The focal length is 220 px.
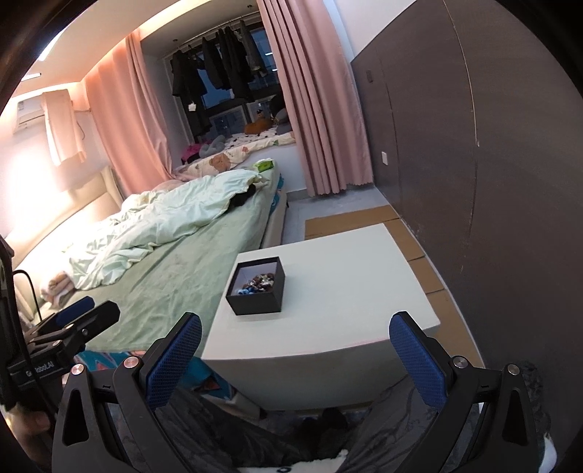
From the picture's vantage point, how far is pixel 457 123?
0.503m

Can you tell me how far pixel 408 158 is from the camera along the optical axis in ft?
3.345

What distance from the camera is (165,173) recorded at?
185.9 cm

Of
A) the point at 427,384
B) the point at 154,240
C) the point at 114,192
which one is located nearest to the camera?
the point at 427,384

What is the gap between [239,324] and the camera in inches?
17.09

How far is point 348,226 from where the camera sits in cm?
149.6

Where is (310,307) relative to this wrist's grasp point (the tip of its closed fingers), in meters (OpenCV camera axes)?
(0.030, 0.076, 0.300)

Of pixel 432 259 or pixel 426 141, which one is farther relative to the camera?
pixel 432 259

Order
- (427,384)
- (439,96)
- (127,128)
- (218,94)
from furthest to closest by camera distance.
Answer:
1. (218,94)
2. (127,128)
3. (439,96)
4. (427,384)

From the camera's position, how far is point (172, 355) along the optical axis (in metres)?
0.077

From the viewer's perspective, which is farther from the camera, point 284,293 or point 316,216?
point 316,216

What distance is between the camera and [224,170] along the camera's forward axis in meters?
1.954

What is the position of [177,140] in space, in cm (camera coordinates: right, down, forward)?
(-145.2, -135.5, 225.5)

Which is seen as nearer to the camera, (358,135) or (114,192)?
(358,135)

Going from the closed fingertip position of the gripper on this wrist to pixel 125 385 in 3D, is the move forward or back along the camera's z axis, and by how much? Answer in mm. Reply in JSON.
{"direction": "back", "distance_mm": 79}

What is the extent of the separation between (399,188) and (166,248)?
1.362m

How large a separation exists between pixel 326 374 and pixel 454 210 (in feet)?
2.453

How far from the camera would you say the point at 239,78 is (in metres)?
1.687

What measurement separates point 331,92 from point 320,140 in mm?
429

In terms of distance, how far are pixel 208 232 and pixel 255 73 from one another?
6.541ft

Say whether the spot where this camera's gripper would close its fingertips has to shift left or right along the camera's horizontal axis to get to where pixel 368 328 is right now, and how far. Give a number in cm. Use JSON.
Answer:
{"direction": "right", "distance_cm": 12.2}

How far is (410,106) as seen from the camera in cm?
78.0

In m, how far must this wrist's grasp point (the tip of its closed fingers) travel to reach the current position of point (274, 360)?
0.272

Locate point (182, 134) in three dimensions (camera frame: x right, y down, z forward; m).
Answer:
(-1.473, -1.522, 2.395)

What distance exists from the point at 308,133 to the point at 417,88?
1096mm

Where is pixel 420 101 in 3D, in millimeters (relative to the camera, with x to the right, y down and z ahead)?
(524, -623, 677)

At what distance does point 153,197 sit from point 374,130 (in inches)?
69.20
